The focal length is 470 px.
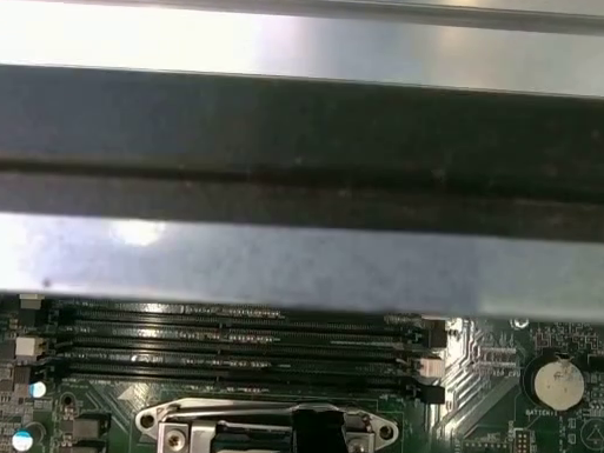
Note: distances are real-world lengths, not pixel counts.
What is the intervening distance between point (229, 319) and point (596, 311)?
15.4 cm

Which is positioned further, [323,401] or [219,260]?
[323,401]

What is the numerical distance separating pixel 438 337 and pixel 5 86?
159 mm

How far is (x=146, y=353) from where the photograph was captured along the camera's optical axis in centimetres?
17.8

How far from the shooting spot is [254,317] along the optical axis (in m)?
0.18

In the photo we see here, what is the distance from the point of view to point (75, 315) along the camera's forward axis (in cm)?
17.7

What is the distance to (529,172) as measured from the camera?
3.8cm

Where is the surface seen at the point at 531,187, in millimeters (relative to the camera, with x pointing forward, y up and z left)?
(39, 3, -19)

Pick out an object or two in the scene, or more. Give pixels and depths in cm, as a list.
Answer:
- case wall (291, 131): 3.8 cm

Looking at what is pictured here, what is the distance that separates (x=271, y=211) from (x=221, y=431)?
0.16 m

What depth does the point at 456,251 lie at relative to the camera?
39 millimetres

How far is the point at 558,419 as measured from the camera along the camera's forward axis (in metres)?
0.18

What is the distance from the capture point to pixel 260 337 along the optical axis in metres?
0.18

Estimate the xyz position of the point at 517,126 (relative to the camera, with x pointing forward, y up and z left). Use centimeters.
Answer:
(3.8, 0.8, -1.7)

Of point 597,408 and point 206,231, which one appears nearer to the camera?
point 206,231

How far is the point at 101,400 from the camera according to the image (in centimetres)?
17.6

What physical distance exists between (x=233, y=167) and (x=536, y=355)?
0.19 metres

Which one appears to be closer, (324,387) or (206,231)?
(206,231)
